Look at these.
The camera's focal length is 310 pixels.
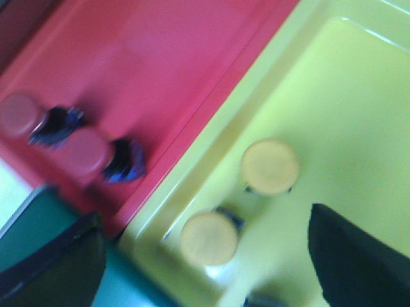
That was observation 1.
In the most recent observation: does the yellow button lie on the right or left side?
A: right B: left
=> A
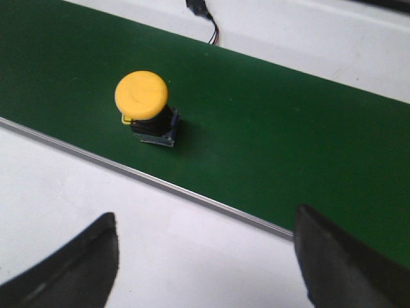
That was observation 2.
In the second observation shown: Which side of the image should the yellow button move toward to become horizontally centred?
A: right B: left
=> A
